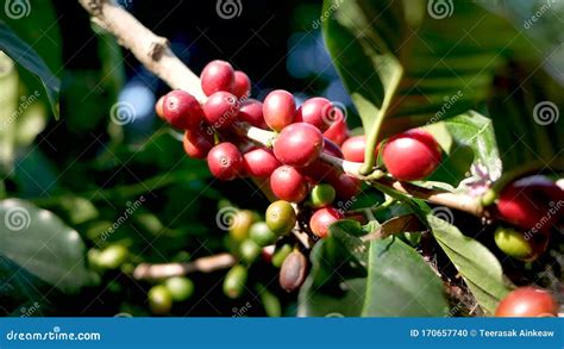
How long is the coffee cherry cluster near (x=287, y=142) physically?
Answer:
I'd say 0.09 metres.
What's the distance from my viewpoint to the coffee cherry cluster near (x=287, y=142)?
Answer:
It's 0.30 metres away.
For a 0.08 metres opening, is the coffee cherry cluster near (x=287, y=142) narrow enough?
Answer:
yes
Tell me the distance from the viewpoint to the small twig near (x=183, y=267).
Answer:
Somewhere near 0.42 metres.
